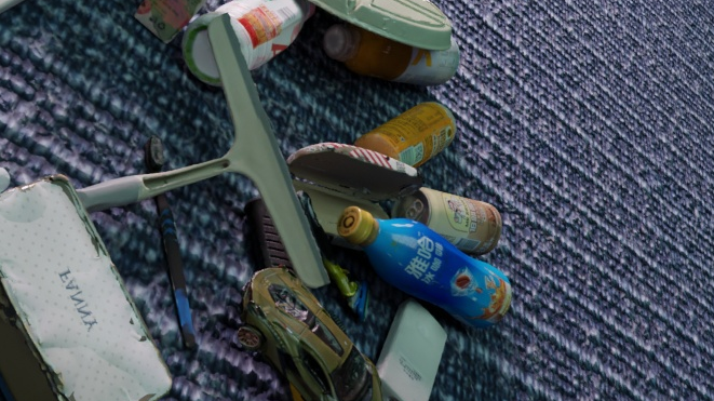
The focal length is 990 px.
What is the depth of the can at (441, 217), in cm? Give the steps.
Opposite edges: (402, 193), (498, 240)
Actual size ≈ 11.2 cm
Apparent size = sqrt((498 - 402)^2 + (240 - 193)^2) = 107 px
Depth = focal length * actual size / apparent size = 990 * 11.2 / 107 = 103.6 cm
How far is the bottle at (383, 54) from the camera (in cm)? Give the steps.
Opposite edges: (323, 46), (458, 64)
Actual size ≈ 15.4 cm
Apparent size = sqrt((458 - 323)^2 + (64 - 46)^2) = 136 px
Depth = focal length * actual size / apparent size = 990 * 15.4 / 136 = 112.1 cm
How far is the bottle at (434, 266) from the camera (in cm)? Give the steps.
Opposite edges: (340, 216), (507, 312)
Actual size ≈ 18.2 cm
Apparent size = sqrt((507 - 340)^2 + (312 - 216)^2) = 193 px
Depth = focal length * actual size / apparent size = 990 * 18.2 / 193 = 93.4 cm
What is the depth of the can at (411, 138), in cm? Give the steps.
Opposite edges: (362, 148), (441, 104)
Actual size ≈ 9.6 cm
Apparent size = sqrt((441 - 362)^2 + (148 - 104)^2) = 90 px
Depth = focal length * actual size / apparent size = 990 * 9.6 / 90 = 105.6 cm
